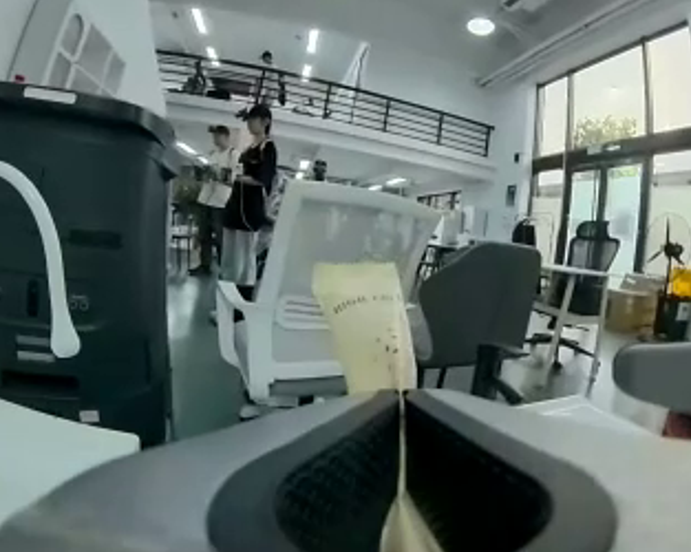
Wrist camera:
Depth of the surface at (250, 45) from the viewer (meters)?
Roughly 5.175 meters.

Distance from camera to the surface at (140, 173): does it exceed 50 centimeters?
Yes.

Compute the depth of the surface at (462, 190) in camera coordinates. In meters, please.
Roughly 6.321 meters.

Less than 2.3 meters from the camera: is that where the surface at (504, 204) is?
No.

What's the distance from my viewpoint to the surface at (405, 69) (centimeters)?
Roughly 541.6 centimeters.

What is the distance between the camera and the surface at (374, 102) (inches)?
Roughly 217.7 inches.

